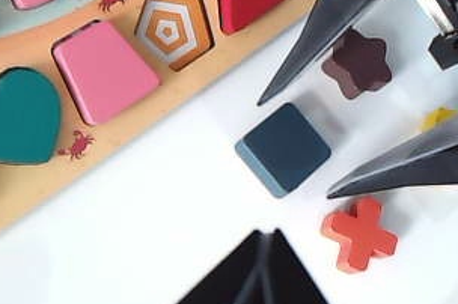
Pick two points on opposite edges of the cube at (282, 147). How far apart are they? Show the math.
Physical size ≈ 3.0 cm
Edge pixels: (261, 123), (308, 178)
Apparent size = √((308 - 261)² + (178 - 123)²) = 72 px
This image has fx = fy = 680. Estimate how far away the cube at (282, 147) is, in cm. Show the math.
Depth = focal length × physical size / apparent size = 680 × 3.0 / 72 = 28.3 cm
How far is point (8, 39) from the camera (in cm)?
27.1
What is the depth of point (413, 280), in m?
0.352
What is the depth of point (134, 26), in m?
0.301
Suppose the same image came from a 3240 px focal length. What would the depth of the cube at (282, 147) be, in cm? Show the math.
Depth = focal length × physical size / apparent size = 3240 × 3.0 / 72 = 135.0 cm
